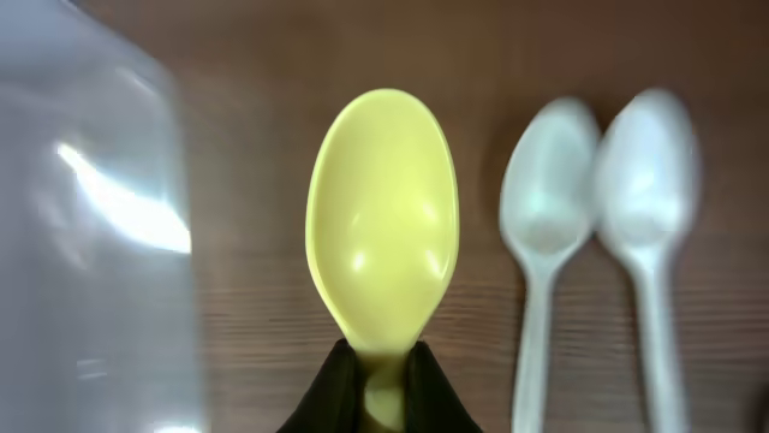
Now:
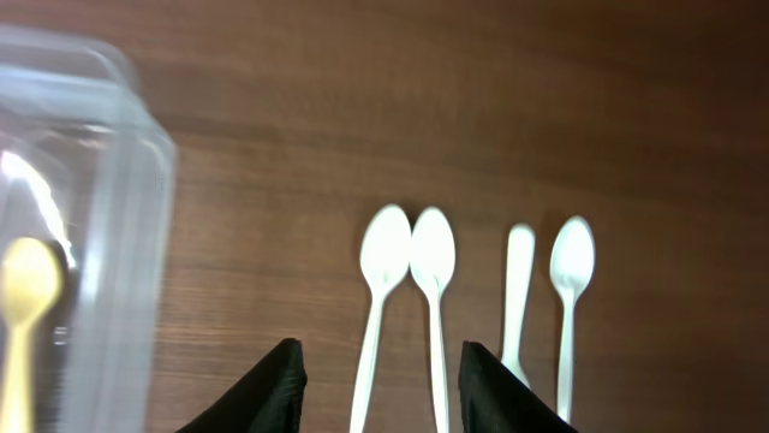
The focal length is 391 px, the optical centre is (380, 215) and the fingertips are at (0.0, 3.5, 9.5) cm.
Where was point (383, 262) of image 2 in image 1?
[544, 213]
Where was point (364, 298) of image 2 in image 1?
[514, 280]
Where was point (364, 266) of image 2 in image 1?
[509, 224]
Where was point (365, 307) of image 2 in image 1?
[518, 294]
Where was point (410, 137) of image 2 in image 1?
out of view
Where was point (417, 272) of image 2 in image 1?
[616, 221]
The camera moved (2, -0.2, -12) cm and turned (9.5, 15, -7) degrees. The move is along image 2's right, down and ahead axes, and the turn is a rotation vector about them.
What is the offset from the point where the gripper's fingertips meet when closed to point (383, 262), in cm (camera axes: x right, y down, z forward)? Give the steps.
Same point in image 1: (544, 213)
Lens distortion: small
With the camera's turn undone = (544, 213) rotated by (-9.5, -15, 7) degrees = (430, 289)
Parallax in x = 430 − 383 = 47 px
Pixels from centre = 430 − 380 = 50 px
Depth = (focal length × move right − pixels from centre × move ahead) ÷ parallax = (391 × 2 − 50 × (-12)) ÷ 47 = (782 − (-600)) ÷ 47 = 1382 ÷ 47 = 29.4 cm
Right of the camera = (x − centre x) × depth ÷ focal length = (383 − 380) × 29.4 ÷ 391 = 0.2 cm
Down from the camera = (y − centre y) × depth ÷ focal length = (262 − 215) × 29.4 ÷ 391 = 3.5 cm
Offset = (right, down, depth) − fingertips = (0.2, 3.5, 29.4) − (0.0, 3.5, 9.5) = (0.2, 0.0, 19.9) cm
Is that point where the fingertips would close? no
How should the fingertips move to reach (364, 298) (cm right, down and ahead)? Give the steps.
Same point in image 1: (514, 280)
Lens distortion: small
With the camera's turn undone = (514, 280) rotated by (-9.5, -15, 7) degrees = (398, 354)
Parallax in y = 354 − 298 = 56 px
Pixels from centre = 354 − 215 = 139 px
Depth = (focal length × move down − pixels from centre × move ahead) ÷ parallax = (391 × (-0.2) − 139 × (-12)) ÷ 56 = (-78.2 − (-1668)) ÷ 56 = 1589.8 ÷ 56 = 28.4 cm
Right of the camera = (x − centre x) × depth ÷ focal length = (364 − 380) × 28.4 ÷ 391 = -1.2 cm
Down from the camera = (y − centre y) × depth ÷ focal length = (298 − 215) × 28.4 ÷ 391 = 6.0 cm
Offset = (right, down, depth) − fingertips = (-1.2, 6.0, 28.4) − (0.0, 3.5, 9.5) = (-1.2, 2.5, 18.9) cm
Is that point where the fingertips would close? no
